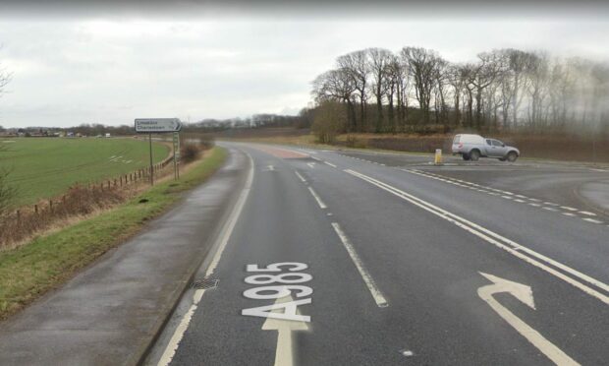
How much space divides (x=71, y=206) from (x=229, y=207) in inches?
321

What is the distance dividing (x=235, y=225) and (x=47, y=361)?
7.11 meters

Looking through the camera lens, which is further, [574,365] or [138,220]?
[138,220]

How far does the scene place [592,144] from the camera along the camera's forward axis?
46688 millimetres

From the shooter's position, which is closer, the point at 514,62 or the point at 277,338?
the point at 277,338

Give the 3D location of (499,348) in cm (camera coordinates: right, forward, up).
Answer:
(181, 449, -154)

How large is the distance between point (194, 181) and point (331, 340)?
19.0 meters

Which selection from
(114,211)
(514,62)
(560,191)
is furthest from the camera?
(514,62)

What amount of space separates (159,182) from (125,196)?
4.35 m

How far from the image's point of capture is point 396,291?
618 cm

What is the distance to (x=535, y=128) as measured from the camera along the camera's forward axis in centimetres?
6769

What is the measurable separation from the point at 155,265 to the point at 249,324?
9.74 ft

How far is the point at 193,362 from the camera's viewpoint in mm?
4344

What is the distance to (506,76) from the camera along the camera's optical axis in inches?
3108

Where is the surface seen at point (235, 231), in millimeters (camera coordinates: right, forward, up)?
(-1508, 10539, -1059)

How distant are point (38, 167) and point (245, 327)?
5515 cm

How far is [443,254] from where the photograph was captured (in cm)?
812

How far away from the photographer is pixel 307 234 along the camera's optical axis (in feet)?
32.8

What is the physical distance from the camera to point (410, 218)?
11602mm

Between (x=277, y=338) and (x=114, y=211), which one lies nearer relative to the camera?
(x=277, y=338)

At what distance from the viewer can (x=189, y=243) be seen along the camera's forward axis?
30.5ft

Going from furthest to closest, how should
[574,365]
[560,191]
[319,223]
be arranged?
[560,191] → [319,223] → [574,365]

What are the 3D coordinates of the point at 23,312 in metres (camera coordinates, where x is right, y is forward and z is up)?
(-3.20, 5.50, -1.47)
